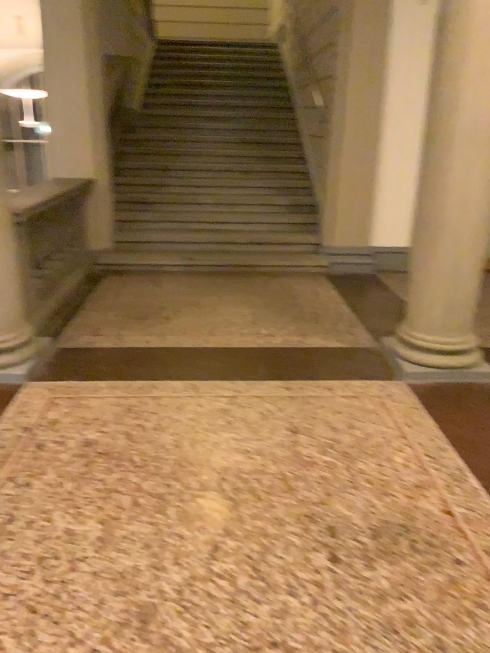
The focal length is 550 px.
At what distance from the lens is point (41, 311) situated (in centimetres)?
376

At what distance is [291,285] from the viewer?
193 inches

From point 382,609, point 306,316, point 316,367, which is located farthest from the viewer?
point 306,316

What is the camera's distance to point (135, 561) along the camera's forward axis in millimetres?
1817

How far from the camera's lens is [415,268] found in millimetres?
3193

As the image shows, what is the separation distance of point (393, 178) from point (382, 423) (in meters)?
1.41

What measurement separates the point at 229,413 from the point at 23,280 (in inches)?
83.7

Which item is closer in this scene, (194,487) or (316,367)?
(194,487)

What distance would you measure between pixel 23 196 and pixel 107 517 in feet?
9.98

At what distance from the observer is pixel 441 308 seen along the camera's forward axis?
3199mm

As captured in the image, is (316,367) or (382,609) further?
(316,367)

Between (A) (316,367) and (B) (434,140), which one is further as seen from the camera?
(A) (316,367)

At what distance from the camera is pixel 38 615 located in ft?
5.31

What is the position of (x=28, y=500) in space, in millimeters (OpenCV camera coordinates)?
(-831, 696, 2100)

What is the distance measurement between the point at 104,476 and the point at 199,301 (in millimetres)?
2391

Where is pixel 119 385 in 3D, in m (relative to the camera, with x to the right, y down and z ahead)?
(-0.69, 0.36, 3.02)

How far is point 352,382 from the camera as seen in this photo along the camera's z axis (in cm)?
312

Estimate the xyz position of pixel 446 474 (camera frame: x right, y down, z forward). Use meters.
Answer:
(0.86, 0.66, 2.32)

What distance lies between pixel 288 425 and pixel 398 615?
1110mm

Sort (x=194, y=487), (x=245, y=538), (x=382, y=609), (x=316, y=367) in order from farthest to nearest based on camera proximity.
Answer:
1. (x=316, y=367)
2. (x=194, y=487)
3. (x=245, y=538)
4. (x=382, y=609)

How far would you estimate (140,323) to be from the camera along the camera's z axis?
3947 millimetres

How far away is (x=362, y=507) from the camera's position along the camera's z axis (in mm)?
2109

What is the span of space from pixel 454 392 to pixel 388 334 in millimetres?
795
